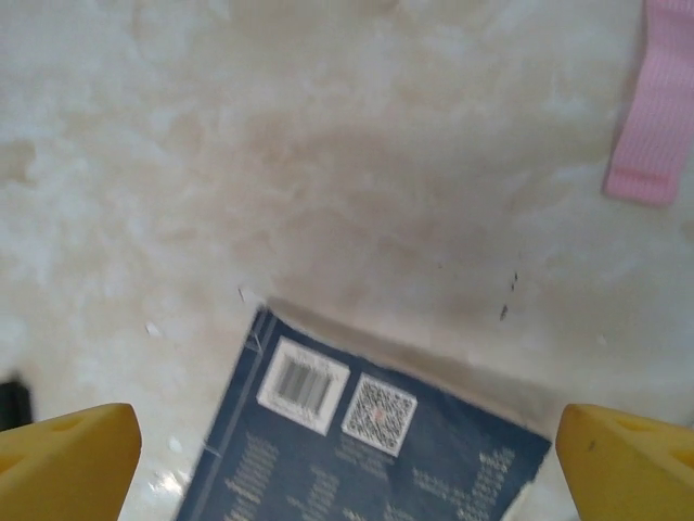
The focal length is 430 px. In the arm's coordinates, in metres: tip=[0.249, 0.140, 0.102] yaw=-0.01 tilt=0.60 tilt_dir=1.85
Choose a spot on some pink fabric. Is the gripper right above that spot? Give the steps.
Pink fabric: at (654, 147)
Going straight down, the gripper lands at: (386, 375)
Error right in the picture ~ 0.113 m
Error up in the picture ~ 0.094 m
Picture right, in the arm's axes = (cos(yaw), sin(yaw)) = (cos(-0.01), sin(-0.01)) = (1.000, -0.010)
Picture up, in the arm's axes = (-sin(yaw), cos(yaw)) = (0.010, 1.000)
Move = error right * picture right + error up * picture up = 0.113 * (1.000, -0.010) + 0.094 * (0.010, 1.000) = (0.114, 0.093) m
New position = tip + move = (0.249, 0.140) + (0.114, 0.093) = (0.363, 0.233) m
Length of the move = sqrt(0.114**2 + 0.093**2) = 0.147 m
Lined up (within 0.02 m)? 0.147 >= 0.02, so no
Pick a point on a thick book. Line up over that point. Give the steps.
Thick book: at (323, 434)
Going straight down, the gripper lands at: (386, 375)
Error right in the picture ~ -0.027 m
Error up in the picture ~ -0.024 m
Picture right, in the arm's axes = (cos(yaw), sin(yaw)) = (cos(-0.01), sin(-0.01)) = (1.000, -0.010)
Picture up, in the arm's axes = (-sin(yaw), cos(yaw)) = (0.010, 1.000)
Move = error right * picture right + error up * picture up = -0.027 * (1.000, -0.010) + (-0.024) * (0.010, 1.000) = (-0.027, -0.024) m
New position = tip + move = (0.249, 0.140) + (-0.027, -0.024) = (0.222, 0.116) m
Length of the move = sqrt((-0.027)**2 + (-0.024)**2) = 0.036 m
Lined up to begin with (within 0.02 m)? 0.036 >= 0.02, so no
